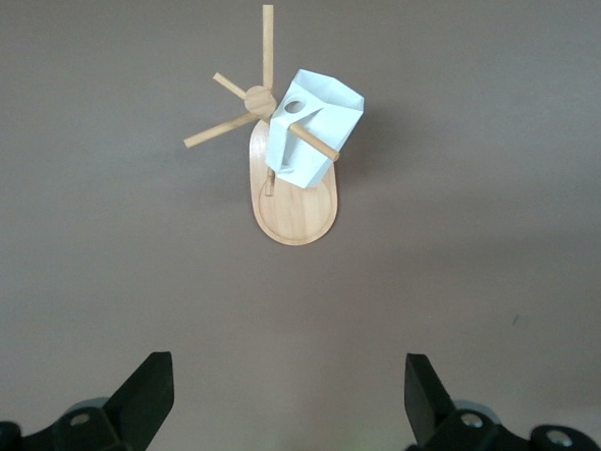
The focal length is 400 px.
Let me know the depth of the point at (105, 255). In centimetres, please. 68.1 centimeters
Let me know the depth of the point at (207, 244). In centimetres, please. 66.8 centimeters
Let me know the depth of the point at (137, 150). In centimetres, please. 65.0 centimeters
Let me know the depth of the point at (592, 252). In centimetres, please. 62.8 centimeters
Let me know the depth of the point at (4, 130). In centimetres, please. 65.8 centimeters
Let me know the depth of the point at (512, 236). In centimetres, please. 63.3 centimeters
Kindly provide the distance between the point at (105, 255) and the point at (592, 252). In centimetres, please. 81.5 centimeters
